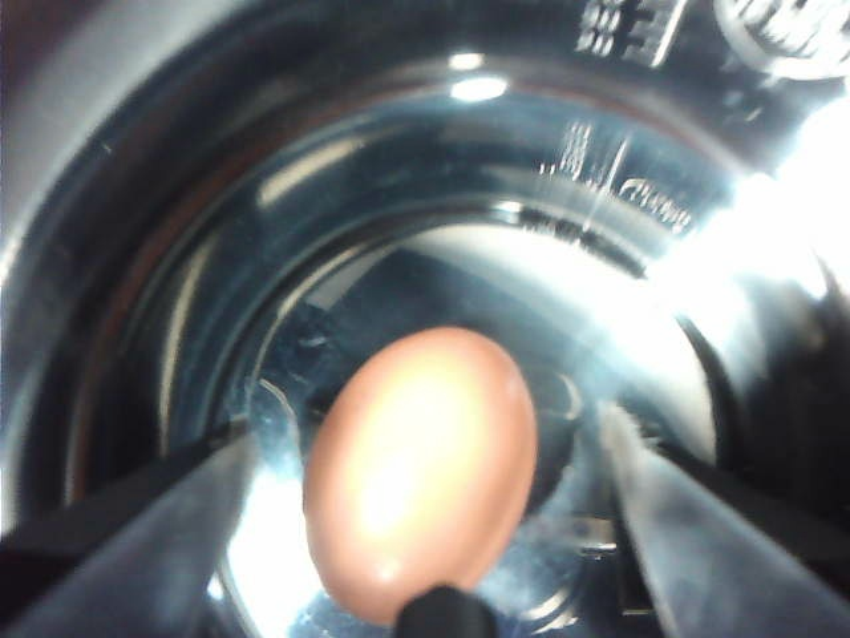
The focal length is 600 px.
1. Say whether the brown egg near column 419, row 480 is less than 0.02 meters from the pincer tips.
No
